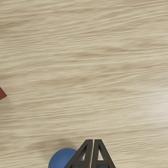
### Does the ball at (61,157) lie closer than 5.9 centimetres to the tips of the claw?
No

